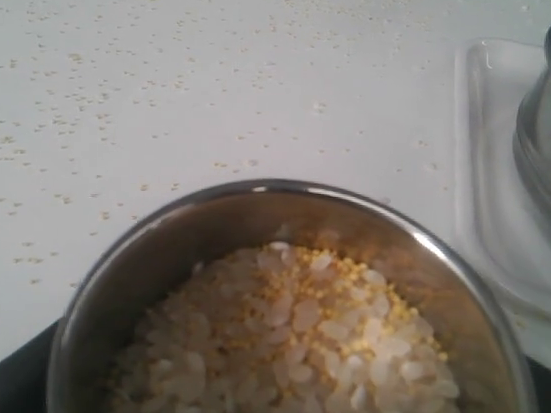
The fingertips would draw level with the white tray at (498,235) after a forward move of 7.5 centimetres.
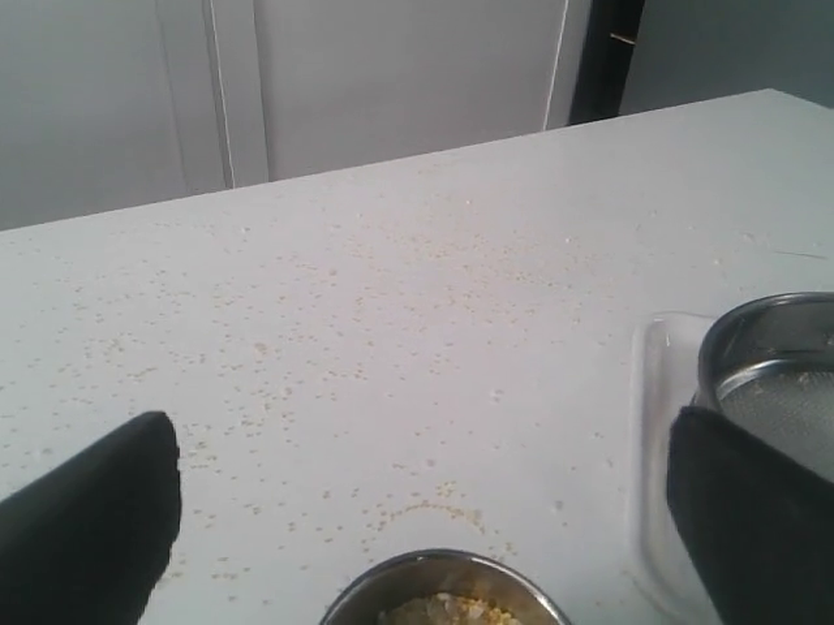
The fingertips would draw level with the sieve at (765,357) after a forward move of 20.2 centimetres.
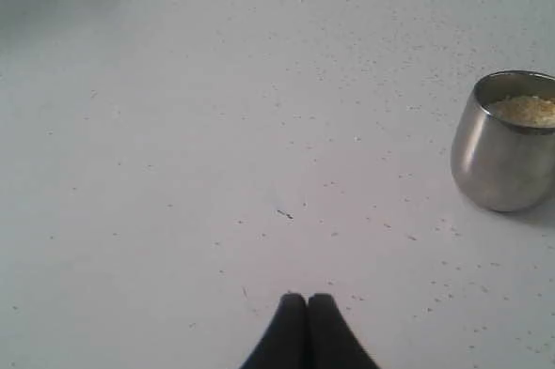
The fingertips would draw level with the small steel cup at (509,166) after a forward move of 18.1 centimetres.
